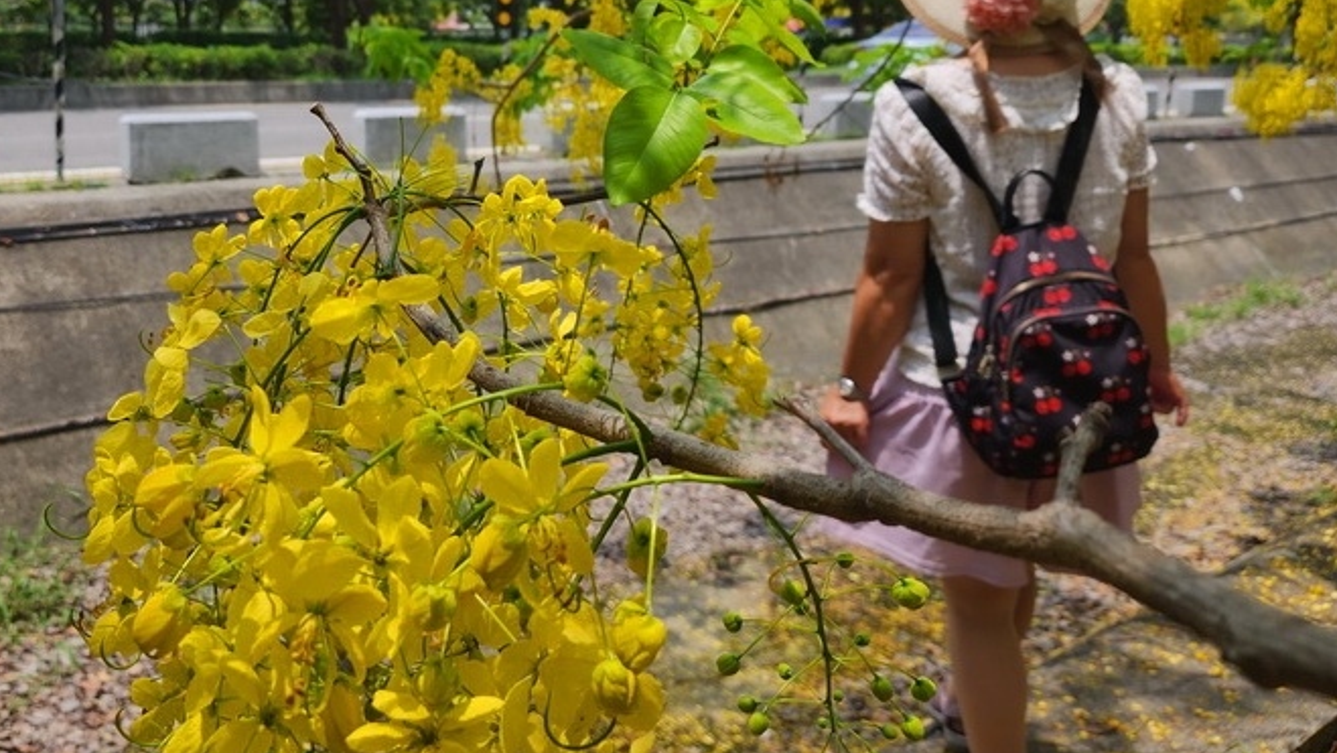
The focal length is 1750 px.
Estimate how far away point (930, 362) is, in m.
2.693
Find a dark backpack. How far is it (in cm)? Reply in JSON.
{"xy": [1039, 325], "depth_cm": 244.0}
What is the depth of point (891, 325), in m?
2.684
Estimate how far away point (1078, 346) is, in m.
2.440
